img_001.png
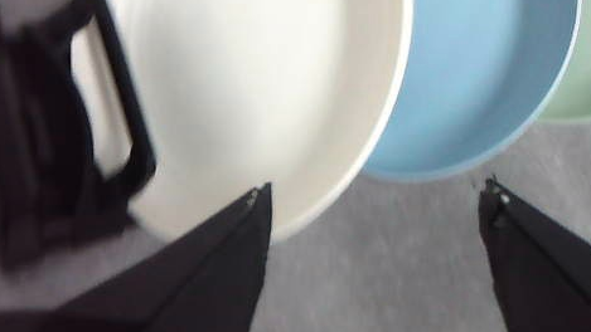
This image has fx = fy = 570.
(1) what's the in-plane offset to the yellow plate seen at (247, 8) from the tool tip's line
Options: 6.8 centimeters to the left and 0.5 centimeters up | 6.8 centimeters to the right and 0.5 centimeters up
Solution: 6.8 centimeters to the left and 0.5 centimeters up
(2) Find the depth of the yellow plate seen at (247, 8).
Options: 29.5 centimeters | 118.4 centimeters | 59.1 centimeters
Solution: 29.5 centimeters
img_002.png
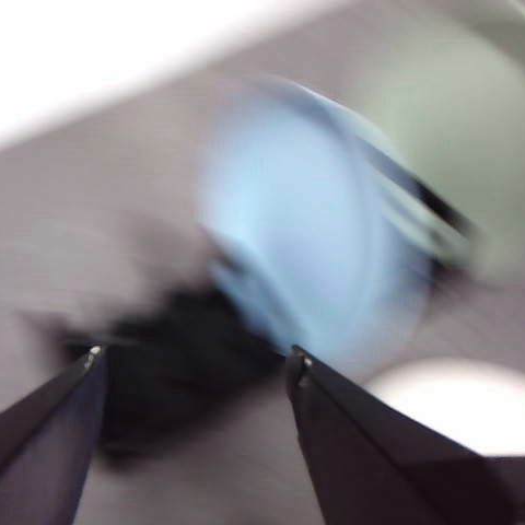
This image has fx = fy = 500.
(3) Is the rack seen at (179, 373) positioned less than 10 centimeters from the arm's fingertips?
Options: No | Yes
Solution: No
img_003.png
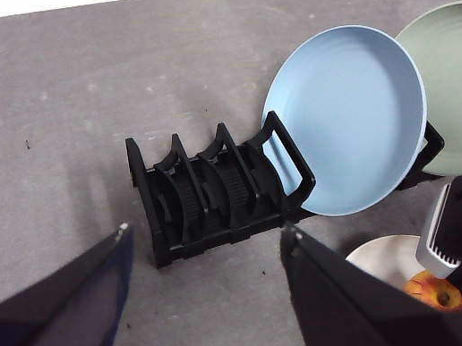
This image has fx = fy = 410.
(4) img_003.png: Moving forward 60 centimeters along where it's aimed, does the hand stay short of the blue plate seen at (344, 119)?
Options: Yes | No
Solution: No
